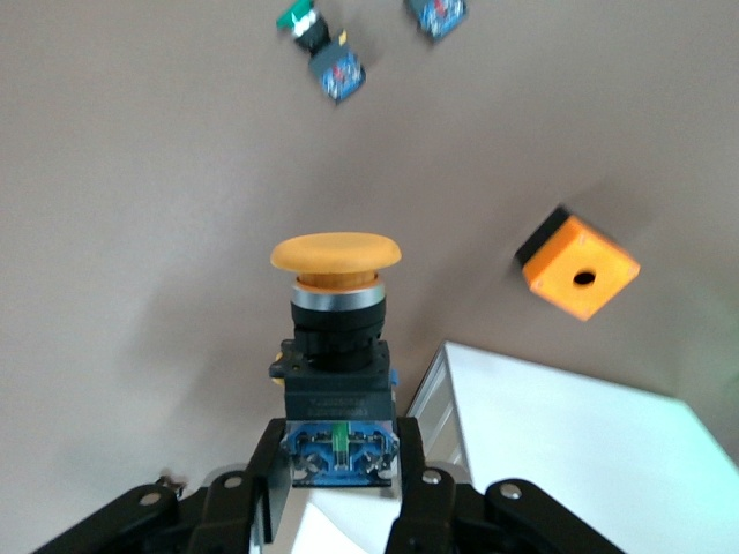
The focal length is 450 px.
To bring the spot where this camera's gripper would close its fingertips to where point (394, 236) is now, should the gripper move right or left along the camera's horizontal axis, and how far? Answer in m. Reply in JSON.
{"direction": "right", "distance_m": 0.034}

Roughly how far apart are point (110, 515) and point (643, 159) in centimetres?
48.7

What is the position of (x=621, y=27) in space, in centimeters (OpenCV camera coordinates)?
(20.6, -20.8, 36.5)

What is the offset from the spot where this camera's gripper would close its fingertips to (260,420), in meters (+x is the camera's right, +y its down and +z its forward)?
(-0.150, 0.144, 0.477)

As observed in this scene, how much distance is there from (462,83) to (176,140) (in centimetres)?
27.1

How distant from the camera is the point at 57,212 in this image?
467mm

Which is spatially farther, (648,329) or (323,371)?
(648,329)

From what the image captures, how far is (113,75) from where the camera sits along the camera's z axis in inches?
15.42

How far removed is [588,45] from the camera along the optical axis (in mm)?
373

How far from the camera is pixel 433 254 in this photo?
48.7 centimetres

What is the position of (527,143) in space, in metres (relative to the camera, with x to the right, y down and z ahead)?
(0.146, -0.127, 0.419)

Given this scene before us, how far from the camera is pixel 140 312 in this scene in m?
0.537

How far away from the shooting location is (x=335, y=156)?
1.410 ft

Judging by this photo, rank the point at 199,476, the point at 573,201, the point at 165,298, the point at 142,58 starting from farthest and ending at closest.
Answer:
the point at 199,476 > the point at 165,298 > the point at 573,201 > the point at 142,58

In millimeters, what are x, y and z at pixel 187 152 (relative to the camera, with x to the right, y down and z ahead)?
(-178, -122, 430)

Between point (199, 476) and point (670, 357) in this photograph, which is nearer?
point (670, 357)

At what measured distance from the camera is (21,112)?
0.411 meters

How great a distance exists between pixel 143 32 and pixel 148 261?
0.764 feet

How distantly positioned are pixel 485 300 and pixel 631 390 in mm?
254

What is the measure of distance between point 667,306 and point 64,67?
668mm

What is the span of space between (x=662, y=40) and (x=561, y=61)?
81 mm

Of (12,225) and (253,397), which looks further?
(253,397)

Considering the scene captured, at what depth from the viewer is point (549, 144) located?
419 mm

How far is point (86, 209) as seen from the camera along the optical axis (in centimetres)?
46.4

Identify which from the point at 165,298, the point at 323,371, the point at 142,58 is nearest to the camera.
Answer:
the point at 323,371

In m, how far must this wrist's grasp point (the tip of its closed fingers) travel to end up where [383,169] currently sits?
0.321

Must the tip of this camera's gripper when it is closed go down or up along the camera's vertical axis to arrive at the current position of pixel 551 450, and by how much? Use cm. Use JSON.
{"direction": "down", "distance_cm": 11.5}
